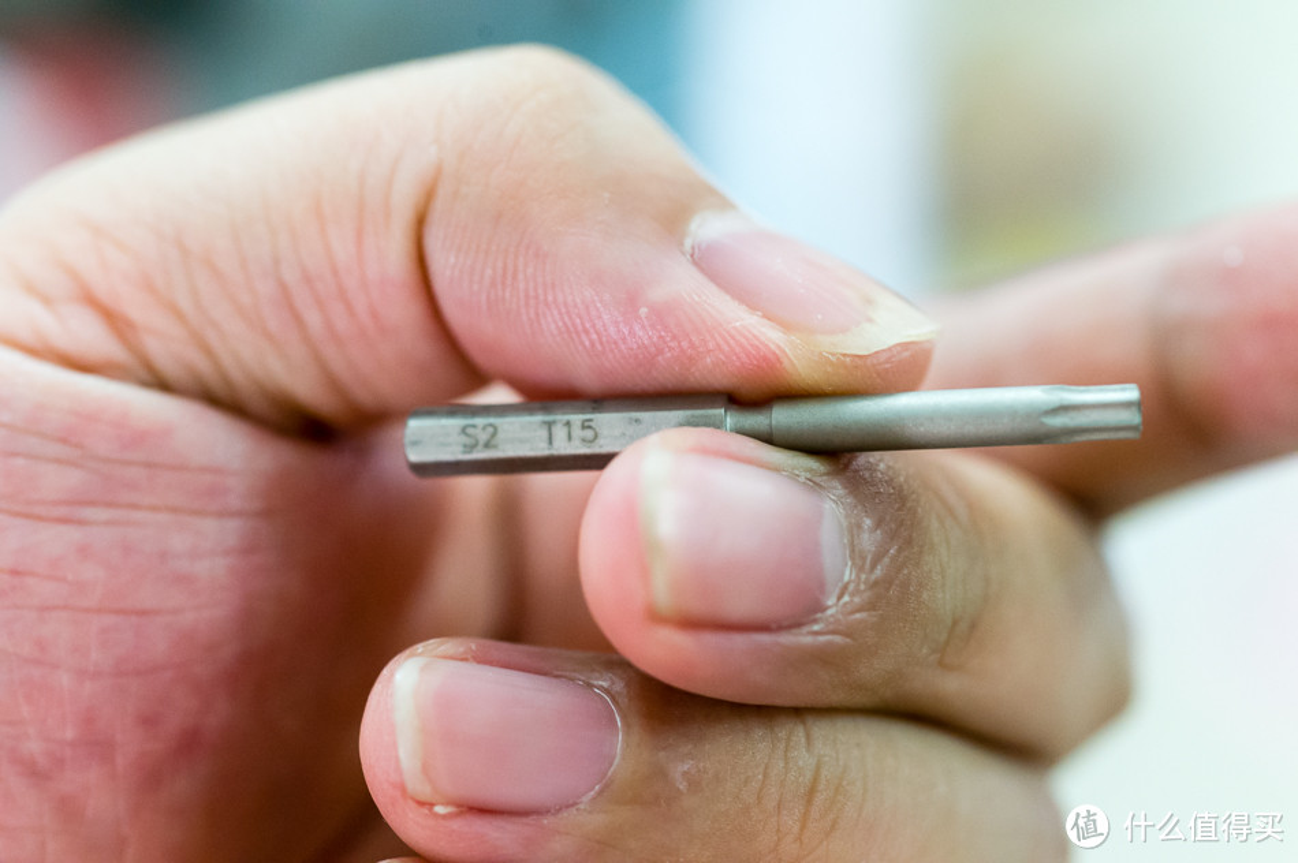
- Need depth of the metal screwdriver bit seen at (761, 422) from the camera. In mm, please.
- 87 mm
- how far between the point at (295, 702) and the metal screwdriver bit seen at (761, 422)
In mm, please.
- 46 mm
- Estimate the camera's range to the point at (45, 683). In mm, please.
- 98 mm
